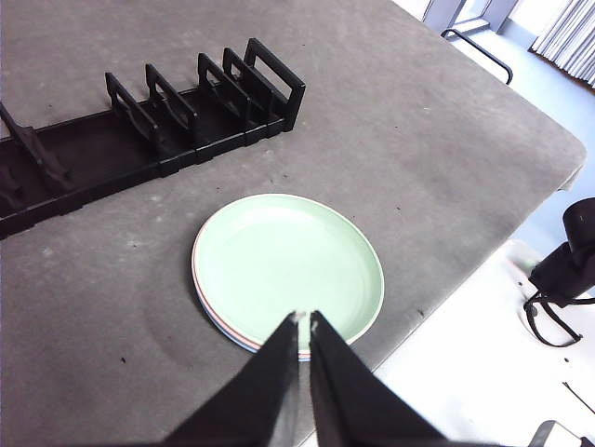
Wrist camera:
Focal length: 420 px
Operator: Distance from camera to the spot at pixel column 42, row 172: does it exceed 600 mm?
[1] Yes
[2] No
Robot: [2] No
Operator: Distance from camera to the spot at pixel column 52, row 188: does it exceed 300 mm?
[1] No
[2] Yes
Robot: [2] Yes
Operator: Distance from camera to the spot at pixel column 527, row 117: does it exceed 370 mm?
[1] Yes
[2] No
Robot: [1] Yes
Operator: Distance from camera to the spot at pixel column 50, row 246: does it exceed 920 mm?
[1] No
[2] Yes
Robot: [1] No
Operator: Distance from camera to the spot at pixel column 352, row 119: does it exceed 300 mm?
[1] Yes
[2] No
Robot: [1] Yes
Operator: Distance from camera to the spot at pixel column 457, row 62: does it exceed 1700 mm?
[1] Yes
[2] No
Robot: [2] No
